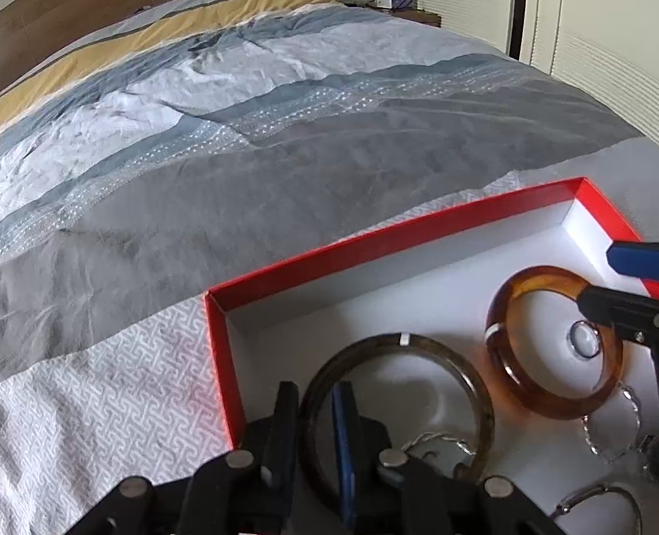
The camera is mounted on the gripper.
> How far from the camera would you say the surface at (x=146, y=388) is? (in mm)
137 mm.
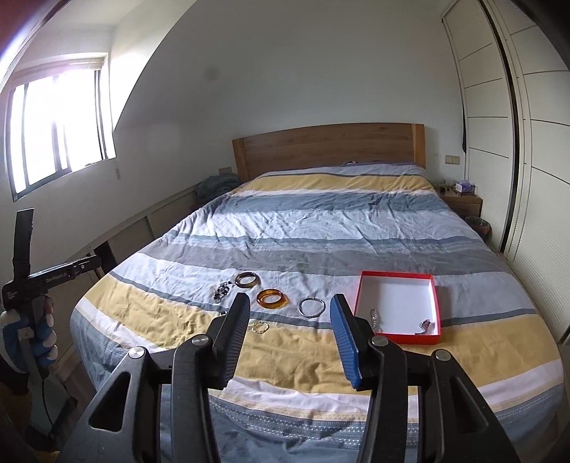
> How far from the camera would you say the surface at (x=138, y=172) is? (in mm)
1444 mm.
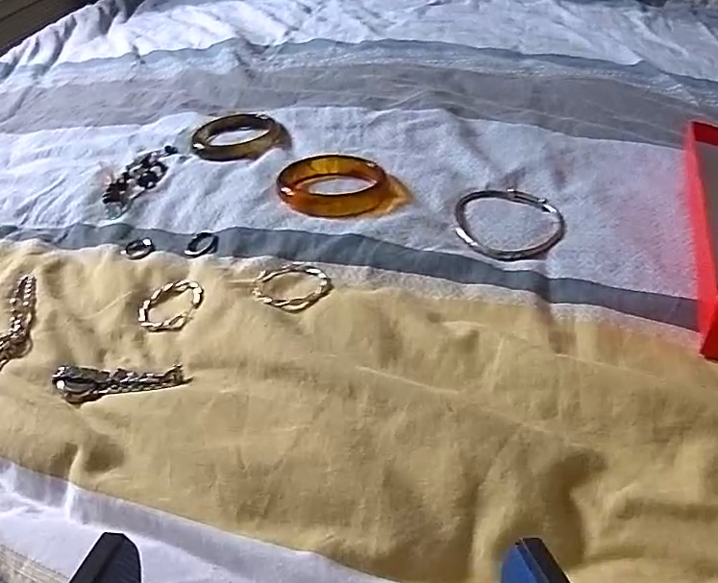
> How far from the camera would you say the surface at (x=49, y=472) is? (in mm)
239 mm.
